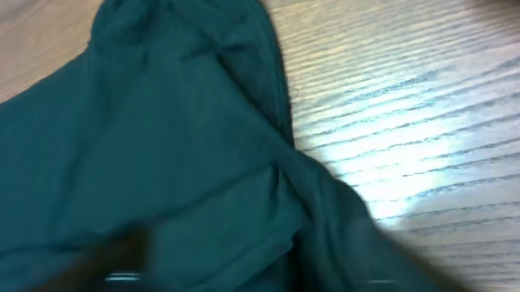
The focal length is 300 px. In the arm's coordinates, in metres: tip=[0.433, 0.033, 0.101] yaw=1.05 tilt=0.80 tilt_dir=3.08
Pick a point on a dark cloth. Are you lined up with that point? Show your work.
Dark cloth: at (143, 139)
Going straight down, the gripper lands at: (319, 221)
Offset right in the picture ≈ -0.158 m
Offset up in the picture ≈ 0.066 m
Picture right, in the arm's axes = (cos(yaw), sin(yaw)) = (cos(1.05), sin(1.05)) = (0.498, 0.867)
Picture up, in the arm's axes = (-sin(yaw), cos(yaw)) = (-0.867, 0.498)
Move = offset right × picture right + offset up × picture up = -0.158 × (0.498, 0.867) + 0.066 × (-0.867, 0.498) = (-0.136, -0.104) m
New position = tip + move = (0.433, 0.033) + (-0.136, -0.104) = (0.297, -0.071) m
Length of the move = √((-0.136)² + (-0.104)²) = 0.171 m
Lined up (within 0.02 m)? 0.171 ≥ 0.02, so no
